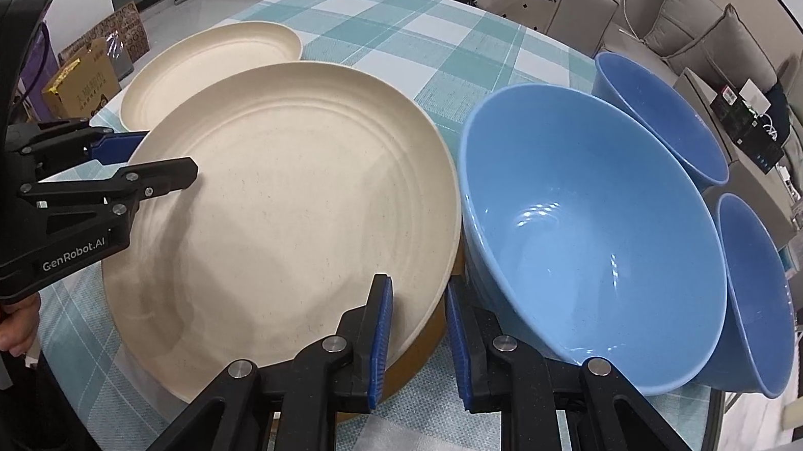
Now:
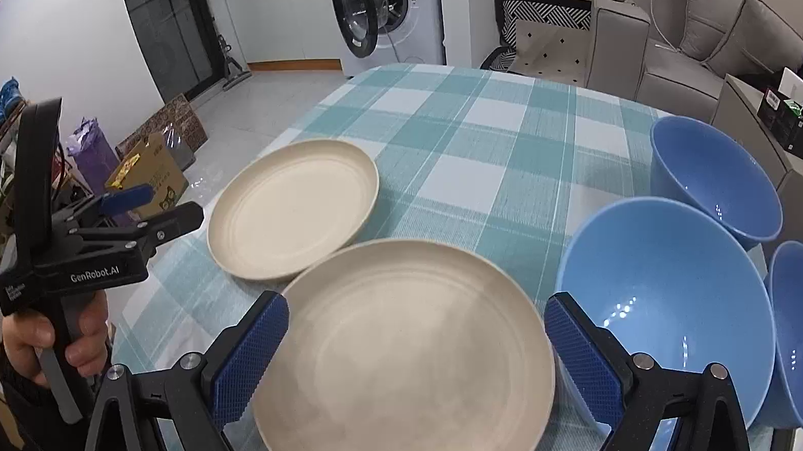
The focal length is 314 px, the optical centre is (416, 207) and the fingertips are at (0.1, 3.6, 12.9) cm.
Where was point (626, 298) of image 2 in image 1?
[548, 199]
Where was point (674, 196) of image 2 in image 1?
[606, 100]
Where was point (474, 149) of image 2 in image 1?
[407, 51]
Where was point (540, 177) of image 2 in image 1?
[472, 84]
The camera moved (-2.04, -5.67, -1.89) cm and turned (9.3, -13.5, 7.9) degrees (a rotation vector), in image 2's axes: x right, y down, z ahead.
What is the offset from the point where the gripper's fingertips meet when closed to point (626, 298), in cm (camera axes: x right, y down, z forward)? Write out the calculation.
In image 1: (548, 199)
Lens distortion: too large to triangulate
Depth by eye ≈ 18.6 cm
Right of the camera ≈ 15.6 cm
Down from the camera ≈ 6.7 cm
Offset = (right, down, depth) − fingertips = (15.6, 6.7, 18.6) − (0.1, 3.6, 12.9) = (15.5, 3.1, 5.7) cm
Between the fingers? no
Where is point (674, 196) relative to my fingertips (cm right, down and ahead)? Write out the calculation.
In image 1: (606, 100)
Lens distortion: too large to triangulate
Depth by eye ≈ 18.2 cm
Right of the camera ≈ 20.1 cm
Down from the camera ≈ -0.9 cm
Offset = (right, down, depth) − fingertips = (20.1, -0.9, 18.2) − (0.1, 3.6, 12.9) = (20.0, -4.5, 5.3) cm
Between the fingers? no
